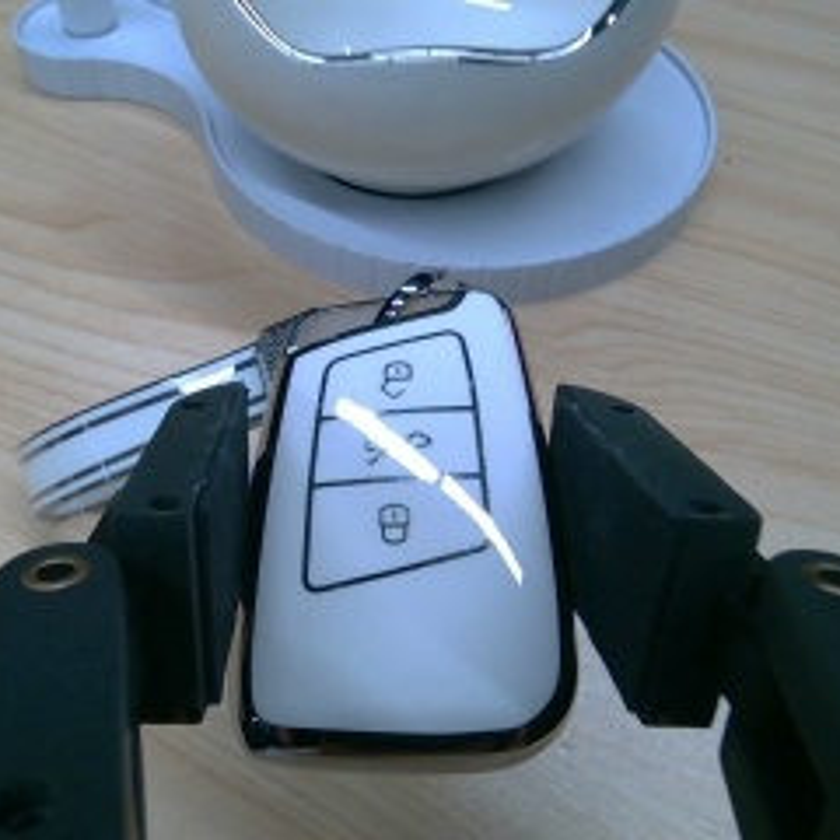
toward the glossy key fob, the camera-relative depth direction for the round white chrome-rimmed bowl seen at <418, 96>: closer
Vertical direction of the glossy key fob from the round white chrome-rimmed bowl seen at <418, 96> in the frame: down
